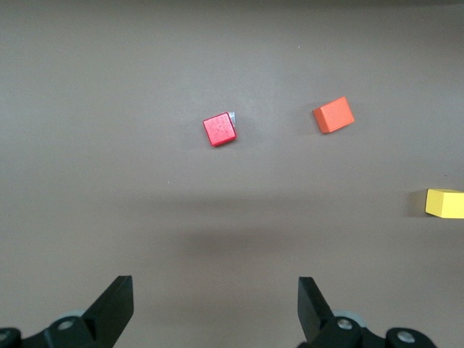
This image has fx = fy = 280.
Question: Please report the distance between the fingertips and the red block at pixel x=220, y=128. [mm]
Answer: 376

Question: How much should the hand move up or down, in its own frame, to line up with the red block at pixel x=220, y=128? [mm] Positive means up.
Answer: 119

